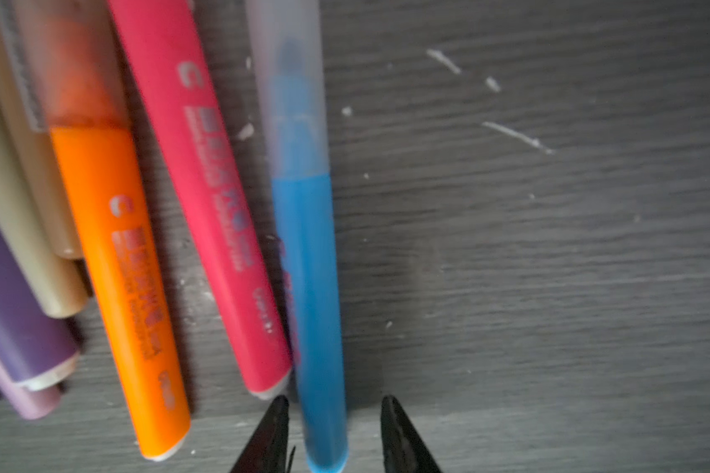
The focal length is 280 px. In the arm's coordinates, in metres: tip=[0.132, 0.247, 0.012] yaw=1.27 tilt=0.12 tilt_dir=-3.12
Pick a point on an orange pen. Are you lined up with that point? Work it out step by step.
Orange pen: at (66, 31)
Where the gripper would land: (344, 408)
Offset right in the image ≈ -0.058 m
Offset up in the image ≈ 0.100 m
Image right, in the arm's axes = (cos(yaw), sin(yaw)) = (cos(1.27), sin(1.27)) = (0.296, 0.955)
Image up, in the arm's axes = (-sin(yaw), cos(yaw)) = (-0.955, 0.296)
Move = offset right * image right + offset up * image up = -0.058 * (0.296, 0.955) + 0.100 * (-0.955, 0.296) = (-0.113, -0.026) m
New position = tip + move = (0.132, 0.247) + (-0.113, -0.026) = (0.019, 0.221) m
Length of the move = sqrt((-0.113)^2 + (-0.026)^2) = 0.116 m
Lined up (within 0.02 m)? 0.116 >= 0.02, so no
